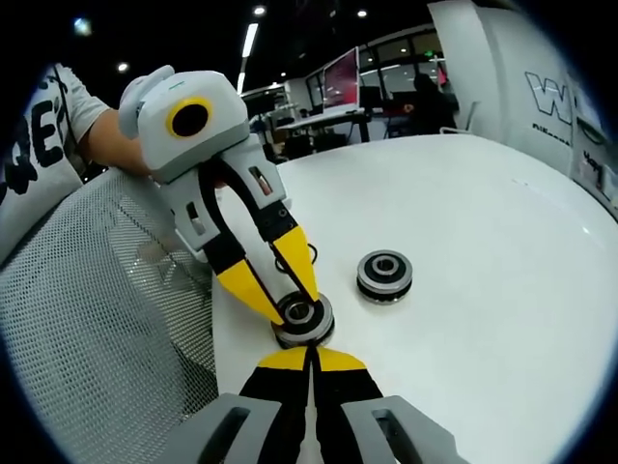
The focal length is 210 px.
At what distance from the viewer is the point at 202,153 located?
10.1cm

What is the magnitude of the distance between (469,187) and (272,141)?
12.578 feet

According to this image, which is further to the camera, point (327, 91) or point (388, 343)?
point (327, 91)

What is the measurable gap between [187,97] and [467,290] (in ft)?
0.747

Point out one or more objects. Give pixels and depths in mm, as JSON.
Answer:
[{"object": "wheel", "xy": [304, 317], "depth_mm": 123}]

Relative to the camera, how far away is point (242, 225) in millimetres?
285

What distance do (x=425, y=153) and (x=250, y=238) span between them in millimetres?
484

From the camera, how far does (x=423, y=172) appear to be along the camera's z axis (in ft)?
1.072

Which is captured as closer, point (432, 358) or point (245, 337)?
point (432, 358)

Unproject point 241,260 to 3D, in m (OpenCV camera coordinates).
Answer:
(-0.041, 0.008, 0.116)

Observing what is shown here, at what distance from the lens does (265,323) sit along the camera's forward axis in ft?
0.483

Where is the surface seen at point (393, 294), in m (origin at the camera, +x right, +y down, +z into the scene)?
(0.057, 0.033, 0.131)

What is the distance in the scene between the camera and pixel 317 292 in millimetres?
129

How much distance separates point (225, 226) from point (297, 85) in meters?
5.479

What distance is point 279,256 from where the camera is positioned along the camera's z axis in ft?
0.425

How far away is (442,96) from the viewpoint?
1364 mm

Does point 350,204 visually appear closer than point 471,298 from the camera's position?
No

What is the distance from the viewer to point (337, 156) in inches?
20.06
